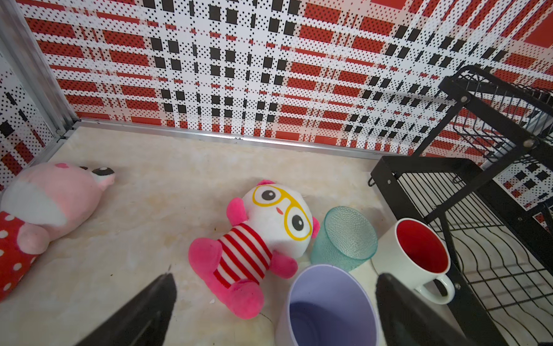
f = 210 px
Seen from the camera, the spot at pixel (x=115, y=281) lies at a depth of 29 cm.
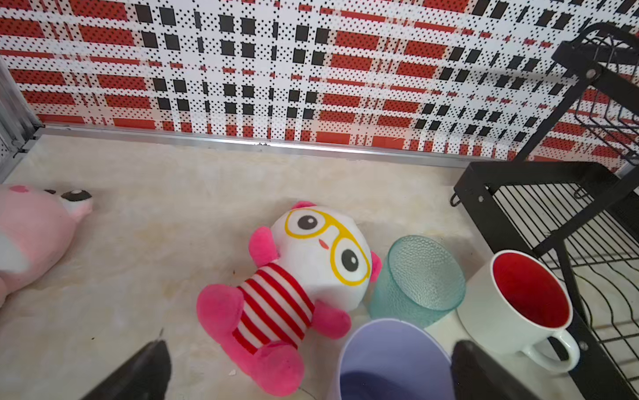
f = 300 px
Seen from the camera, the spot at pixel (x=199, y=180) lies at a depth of 44 cm.
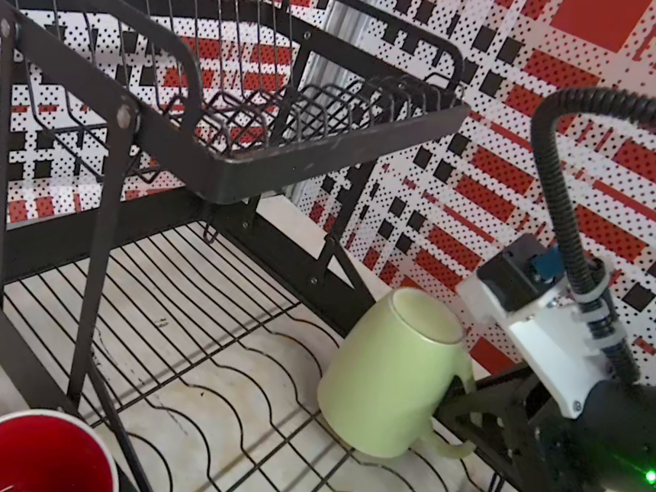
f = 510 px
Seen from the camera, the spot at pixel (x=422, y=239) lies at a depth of 71 cm.
